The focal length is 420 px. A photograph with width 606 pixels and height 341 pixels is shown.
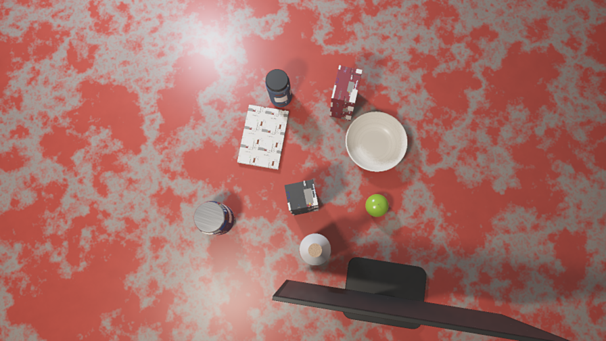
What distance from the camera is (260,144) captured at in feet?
4.097

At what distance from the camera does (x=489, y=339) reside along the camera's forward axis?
114.8 cm

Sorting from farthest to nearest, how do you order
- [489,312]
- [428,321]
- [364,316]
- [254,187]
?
[254,187]
[364,316]
[489,312]
[428,321]

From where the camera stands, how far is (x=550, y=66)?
1.273 meters

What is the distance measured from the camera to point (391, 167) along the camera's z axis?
1194 mm

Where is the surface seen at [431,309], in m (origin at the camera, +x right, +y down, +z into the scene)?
(0.276, 0.298, 0.900)

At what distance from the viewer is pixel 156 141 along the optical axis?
1.275 metres

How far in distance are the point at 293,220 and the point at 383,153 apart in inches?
12.95

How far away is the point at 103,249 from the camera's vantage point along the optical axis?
1225mm

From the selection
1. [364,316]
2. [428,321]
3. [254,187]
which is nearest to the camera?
[428,321]

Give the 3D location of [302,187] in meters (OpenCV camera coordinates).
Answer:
(-0.001, 0.043, 1.044)

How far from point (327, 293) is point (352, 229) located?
0.346 metres

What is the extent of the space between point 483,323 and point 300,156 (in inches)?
25.96

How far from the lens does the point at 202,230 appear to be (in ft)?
3.605

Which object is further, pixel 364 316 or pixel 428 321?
pixel 364 316

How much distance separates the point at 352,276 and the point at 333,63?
63.9 cm

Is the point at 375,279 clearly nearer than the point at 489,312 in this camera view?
No

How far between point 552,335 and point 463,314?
16.8cm

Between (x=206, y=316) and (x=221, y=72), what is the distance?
72.5 cm

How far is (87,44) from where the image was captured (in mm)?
1338

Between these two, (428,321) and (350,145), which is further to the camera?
(350,145)

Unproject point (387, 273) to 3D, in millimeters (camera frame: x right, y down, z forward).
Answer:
(238, 287, 1177)

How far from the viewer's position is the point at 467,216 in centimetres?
120.6
